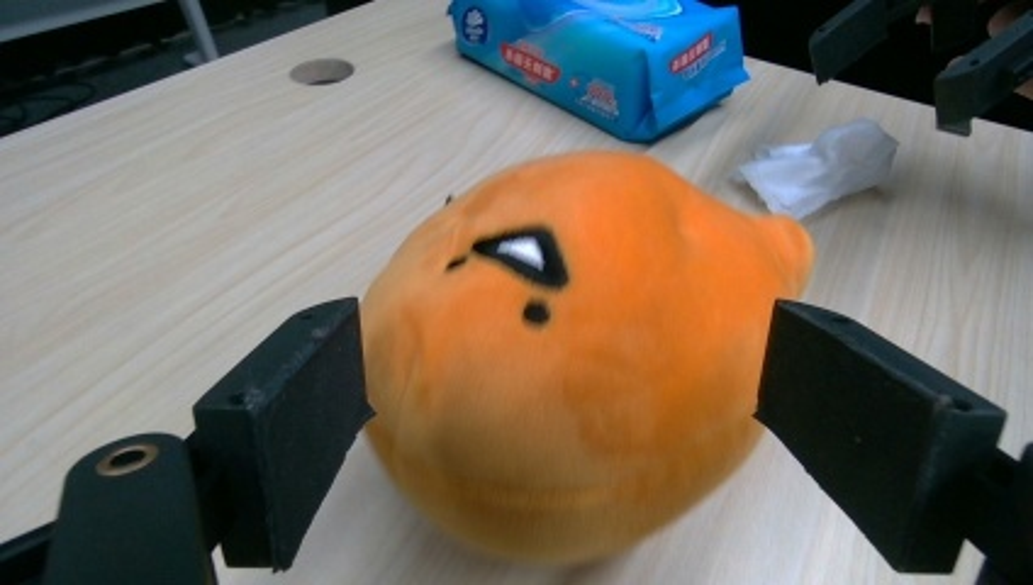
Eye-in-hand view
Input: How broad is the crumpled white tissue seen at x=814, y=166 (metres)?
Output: 0.038
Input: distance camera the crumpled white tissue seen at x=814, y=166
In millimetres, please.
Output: 307
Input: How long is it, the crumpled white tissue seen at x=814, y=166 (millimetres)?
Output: 81
